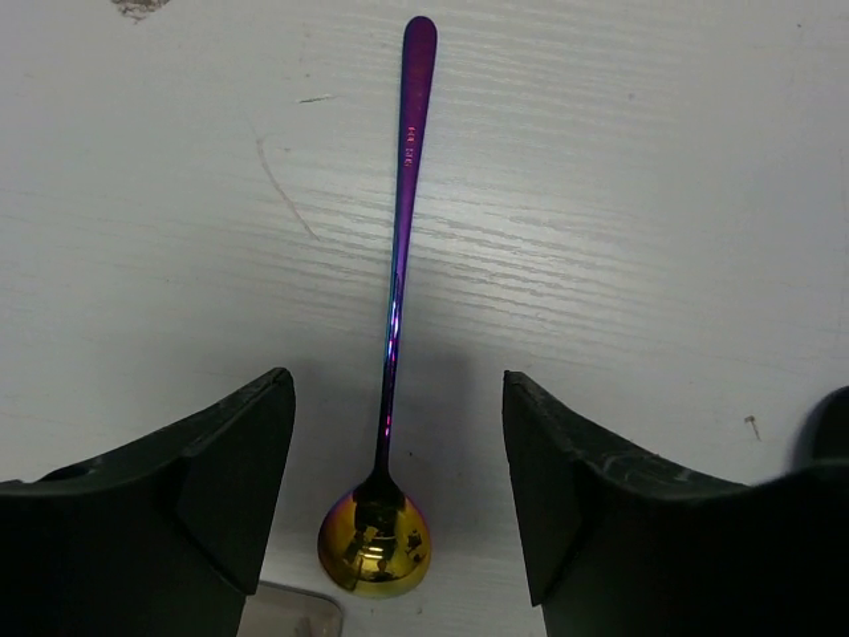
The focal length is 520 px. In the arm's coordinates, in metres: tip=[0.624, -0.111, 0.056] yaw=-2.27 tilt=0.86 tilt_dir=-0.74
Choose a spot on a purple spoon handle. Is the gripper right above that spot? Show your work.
Purple spoon handle: pixel (419, 33)
Going straight down, the gripper lands at: (396, 368)
Error right in the image ≈ 0.008 m
Error up in the image ≈ 0.111 m
Image right, in the arm's axes = (cos(yaw), sin(yaw)) = (cos(-2.27), sin(-2.27)) = (-0.644, -0.765)
Image up, in the arm's axes = (-sin(yaw), cos(yaw)) = (0.765, -0.644)
Move = error right × image right + error up × image up = 0.008 × (-0.644, -0.765) + 0.111 × (0.765, -0.644) = (0.080, -0.078) m
Goal = tip + move = (0.624, -0.111) + (0.080, -0.078) = (0.704, -0.189) m
Distance to move = √(0.080² + (-0.078)²) = 0.112 m
Lined up (within 0.02 m)? 0.112 ≥ 0.02, so no
